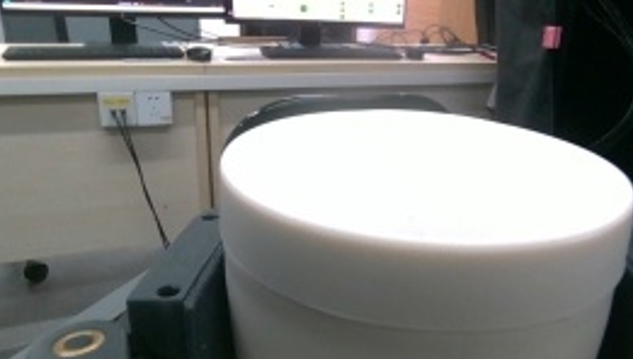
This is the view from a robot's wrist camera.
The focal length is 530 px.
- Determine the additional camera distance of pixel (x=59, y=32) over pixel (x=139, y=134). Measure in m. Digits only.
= 0.51
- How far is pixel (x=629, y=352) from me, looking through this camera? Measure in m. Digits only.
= 0.07
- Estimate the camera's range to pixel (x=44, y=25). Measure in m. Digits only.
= 1.89
